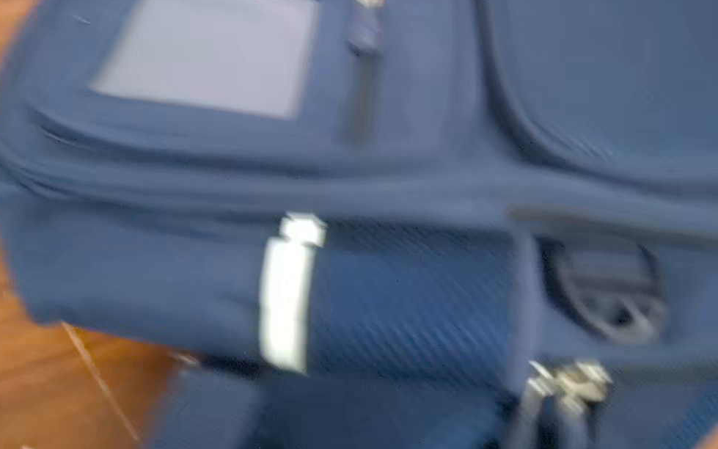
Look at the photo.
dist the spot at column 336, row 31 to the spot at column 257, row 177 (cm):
6.4
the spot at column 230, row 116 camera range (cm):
14.6
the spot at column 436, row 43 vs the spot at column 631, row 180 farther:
spot at column 436, row 43
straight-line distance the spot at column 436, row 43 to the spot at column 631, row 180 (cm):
6.8
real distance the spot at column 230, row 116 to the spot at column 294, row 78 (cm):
2.5
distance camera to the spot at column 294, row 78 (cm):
15.6
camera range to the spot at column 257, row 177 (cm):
13.3
